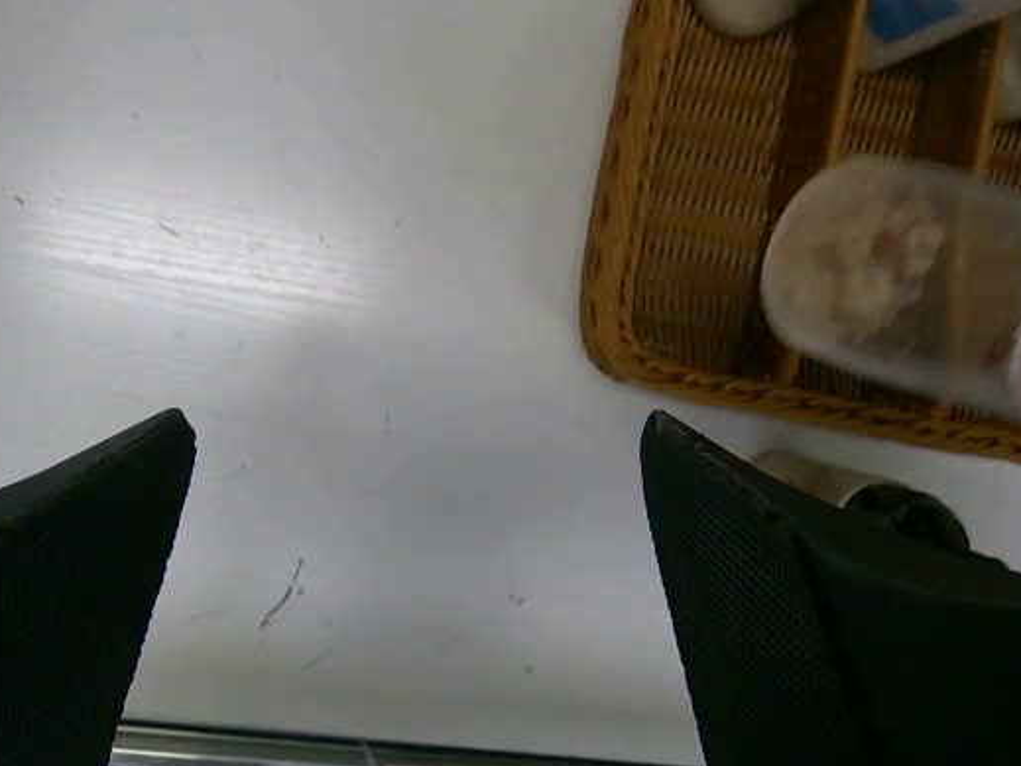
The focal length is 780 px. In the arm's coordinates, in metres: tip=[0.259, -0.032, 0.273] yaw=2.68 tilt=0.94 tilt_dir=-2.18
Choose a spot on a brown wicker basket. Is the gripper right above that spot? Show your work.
Brown wicker basket: pixel (720, 121)
Where the gripper would land: (338, 386)
Error right in the picture: about 0.207 m
Error up in the picture: about 0.147 m
Picture right, in the arm's axes = (cos(yaw), sin(yaw)) = (cos(2.68), sin(2.68)) = (-0.895, 0.445)
Picture up, in the arm's axes = (-sin(yaw), cos(yaw)) = (-0.445, -0.895)
Move = error right * picture right + error up * picture up = 0.207 * (-0.895, 0.445) + 0.147 * (-0.445, -0.895) = (-0.251, -0.039) m
New position = tip + move = (0.259, -0.032) + (-0.251, -0.039) = (0.008, -0.071) m
Distance to move = sqrt((-0.251)^2 + (-0.039)^2) = 0.254 m
Lined up (within 0.02 m)? 0.254 >= 0.02, so no
